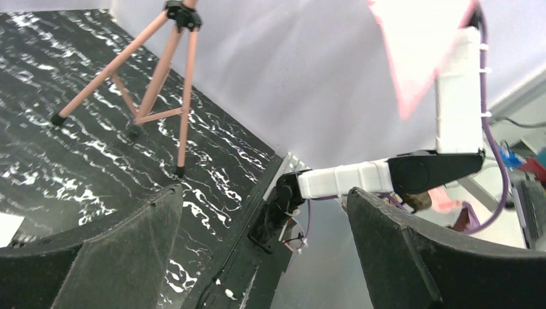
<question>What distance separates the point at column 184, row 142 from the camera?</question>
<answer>Roughly 22.6 inches from the viewpoint.</answer>
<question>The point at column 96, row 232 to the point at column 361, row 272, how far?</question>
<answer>Straight line: 31.5 inches.</answer>
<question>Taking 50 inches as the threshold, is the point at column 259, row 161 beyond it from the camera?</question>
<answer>no</answer>
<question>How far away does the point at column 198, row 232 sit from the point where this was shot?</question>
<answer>21.9 inches, roughly.</answer>
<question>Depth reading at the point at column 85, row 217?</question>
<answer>17.8 inches.</answer>
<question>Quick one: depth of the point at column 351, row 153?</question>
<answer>It's about 34.2 inches away.</answer>
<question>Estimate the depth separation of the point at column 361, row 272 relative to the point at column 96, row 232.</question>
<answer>My estimate is 26.7 inches.</answer>
